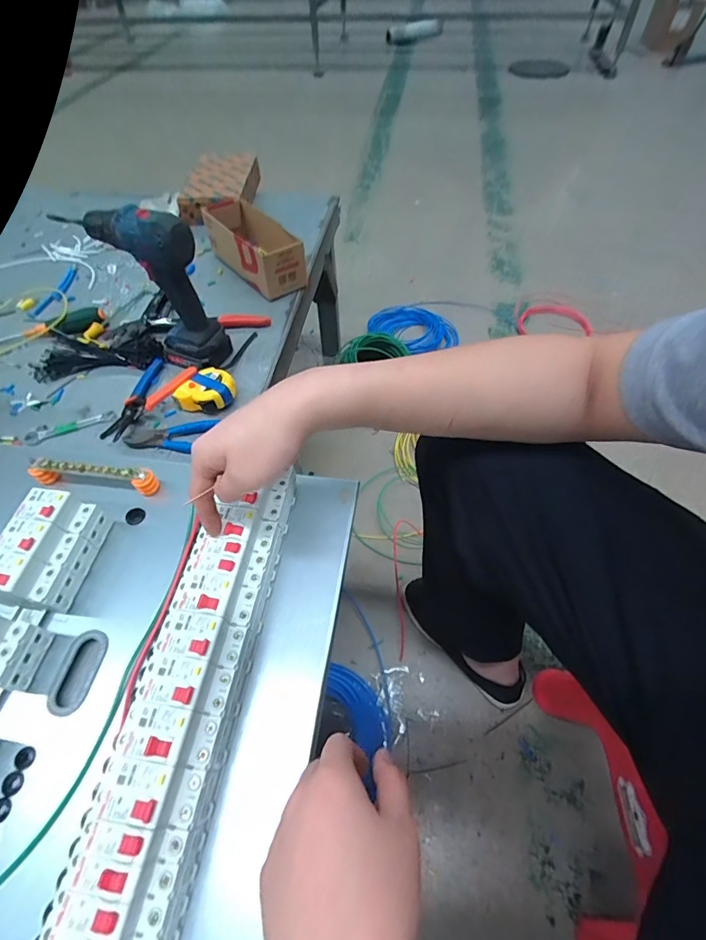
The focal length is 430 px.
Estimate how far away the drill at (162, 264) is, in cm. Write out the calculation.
Endpoints: (91, 210), (225, 361)
True span: about 29.4 cm
Span in the image = sqrt((225 - 91)^2 + (361 - 210)^2) = 202 px
Distance from the camera = focal length * true span / span in the image = 430 * 29.4 / 202 = 62.6 cm
